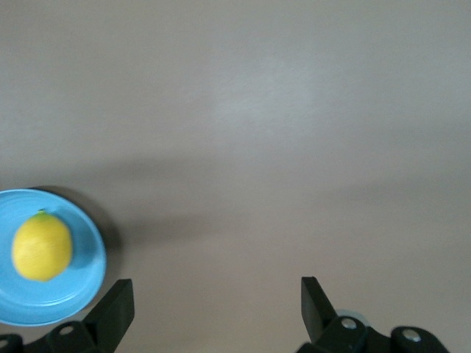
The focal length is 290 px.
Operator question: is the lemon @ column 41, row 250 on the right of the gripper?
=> Nope
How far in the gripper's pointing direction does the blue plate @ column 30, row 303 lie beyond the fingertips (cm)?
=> Approximately 23.2 cm
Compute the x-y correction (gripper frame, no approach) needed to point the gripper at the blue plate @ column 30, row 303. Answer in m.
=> 0.286 m to the left, 0.150 m down
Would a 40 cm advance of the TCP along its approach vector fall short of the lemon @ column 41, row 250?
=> Nope
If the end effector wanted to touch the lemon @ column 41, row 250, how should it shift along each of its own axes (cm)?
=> 22.7 cm to the left, 5.0 cm down, 17.9 cm forward
